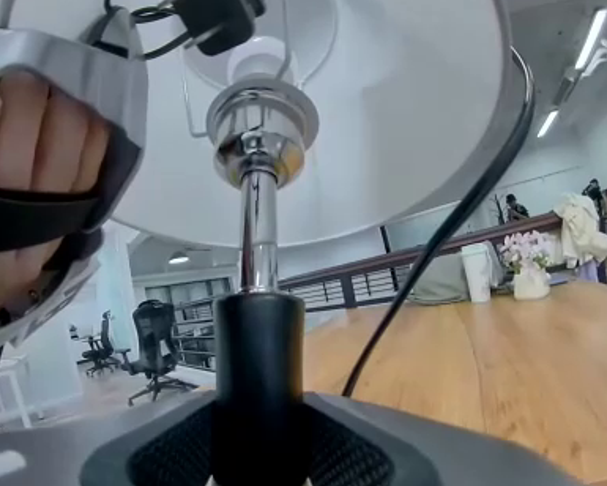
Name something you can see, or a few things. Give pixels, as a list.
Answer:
- bulb socket (259, 133)

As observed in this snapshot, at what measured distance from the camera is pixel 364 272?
125.2 centimetres

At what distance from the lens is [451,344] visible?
45.0 centimetres

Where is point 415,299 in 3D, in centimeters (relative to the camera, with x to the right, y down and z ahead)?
(44.6, 21.0, 90.3)

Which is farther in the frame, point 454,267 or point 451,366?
point 454,267

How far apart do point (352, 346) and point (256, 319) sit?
1.974 ft

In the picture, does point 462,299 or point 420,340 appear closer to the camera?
point 420,340

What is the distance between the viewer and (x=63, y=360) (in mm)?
1940

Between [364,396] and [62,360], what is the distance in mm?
3816

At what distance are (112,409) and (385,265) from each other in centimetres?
288.4

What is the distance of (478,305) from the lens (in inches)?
26.87

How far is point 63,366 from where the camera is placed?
1906 mm

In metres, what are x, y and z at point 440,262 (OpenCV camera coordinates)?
(0.528, 0.065, 0.877)

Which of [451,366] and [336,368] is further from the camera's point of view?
[336,368]

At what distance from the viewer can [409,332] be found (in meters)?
0.615

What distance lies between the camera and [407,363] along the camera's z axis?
42.0 centimetres

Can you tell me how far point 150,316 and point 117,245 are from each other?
75.67 inches

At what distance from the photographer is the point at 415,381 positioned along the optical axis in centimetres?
34.6
